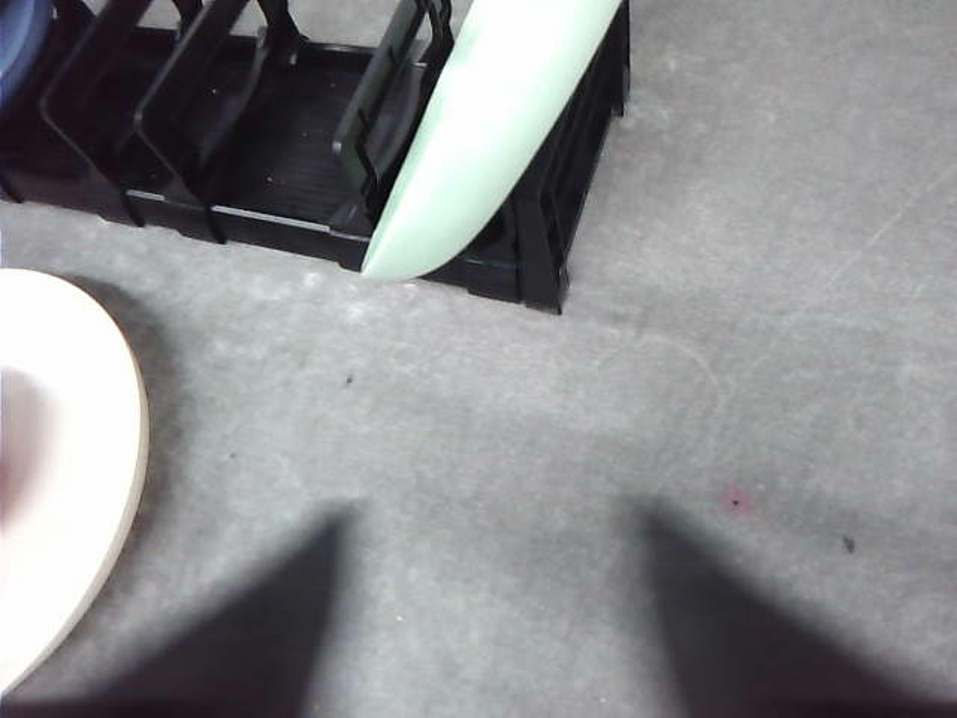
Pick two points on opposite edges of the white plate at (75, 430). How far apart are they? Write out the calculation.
True span ≈ 14.3 cm
Opposite edges: (74, 286), (74, 624)
Span in the image = 624 - 286 = 338 px
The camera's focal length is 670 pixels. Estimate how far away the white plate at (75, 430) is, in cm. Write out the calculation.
Depth = focal length · true span / span in the image = 670 · 14.3 / 338 = 28.3 cm
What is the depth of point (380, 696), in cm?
6.8
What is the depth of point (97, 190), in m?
0.325
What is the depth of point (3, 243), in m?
0.353
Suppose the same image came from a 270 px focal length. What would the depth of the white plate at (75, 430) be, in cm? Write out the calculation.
Depth = focal length · true span / span in the image = 270 · 14.3 / 338 = 11.4 cm
